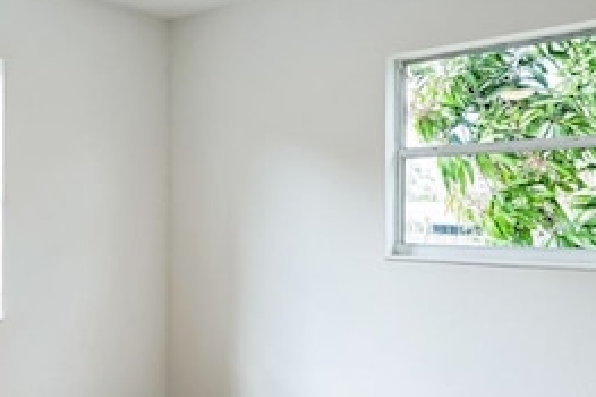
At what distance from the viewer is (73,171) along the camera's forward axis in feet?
11.4

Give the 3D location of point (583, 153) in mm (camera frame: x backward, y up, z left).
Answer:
(-3031, 172, -1097)

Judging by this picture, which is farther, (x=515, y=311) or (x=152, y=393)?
(x=152, y=393)

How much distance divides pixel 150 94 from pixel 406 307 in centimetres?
190

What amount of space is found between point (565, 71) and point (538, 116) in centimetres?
20

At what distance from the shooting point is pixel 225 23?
390cm

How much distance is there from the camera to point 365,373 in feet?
11.1

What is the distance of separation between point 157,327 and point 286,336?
87 cm

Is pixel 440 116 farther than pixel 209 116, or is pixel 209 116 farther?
pixel 209 116

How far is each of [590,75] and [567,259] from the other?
29.1 inches

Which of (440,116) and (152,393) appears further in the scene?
(152,393)

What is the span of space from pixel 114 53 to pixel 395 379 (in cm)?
227

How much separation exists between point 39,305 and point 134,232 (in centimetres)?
77

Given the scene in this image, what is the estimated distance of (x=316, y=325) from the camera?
3537 mm

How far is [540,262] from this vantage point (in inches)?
120

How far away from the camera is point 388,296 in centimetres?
333

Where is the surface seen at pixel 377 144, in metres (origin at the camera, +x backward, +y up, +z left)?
(-3.38, 0.25, -0.34)

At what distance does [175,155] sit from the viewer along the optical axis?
4083 millimetres

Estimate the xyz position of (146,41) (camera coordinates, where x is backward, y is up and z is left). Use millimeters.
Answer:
(-3970, 923, 909)

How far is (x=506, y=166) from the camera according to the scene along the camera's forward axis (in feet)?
10.5

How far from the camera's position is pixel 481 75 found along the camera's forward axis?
328 cm
